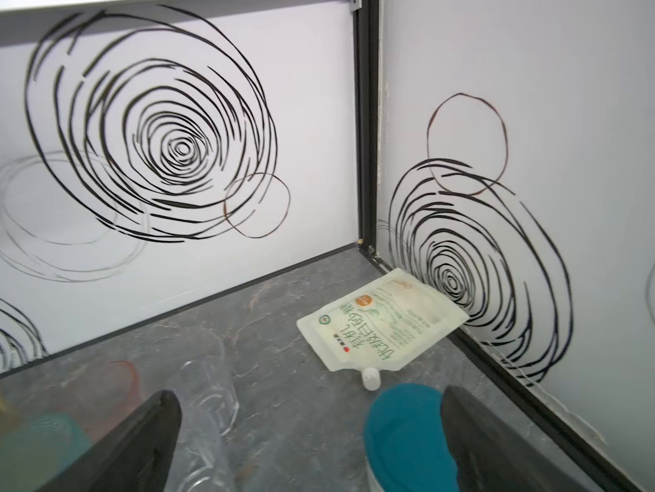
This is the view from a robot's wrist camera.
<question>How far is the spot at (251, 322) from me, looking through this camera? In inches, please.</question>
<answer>About 17 in</answer>
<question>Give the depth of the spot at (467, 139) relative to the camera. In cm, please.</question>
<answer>About 34 cm</answer>
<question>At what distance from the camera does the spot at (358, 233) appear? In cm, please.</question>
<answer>About 61 cm</answer>
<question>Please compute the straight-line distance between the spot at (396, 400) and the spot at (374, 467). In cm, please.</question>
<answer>About 5 cm</answer>
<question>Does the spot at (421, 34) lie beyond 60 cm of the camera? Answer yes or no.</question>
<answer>No</answer>
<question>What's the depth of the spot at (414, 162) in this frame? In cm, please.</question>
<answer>About 44 cm</answer>
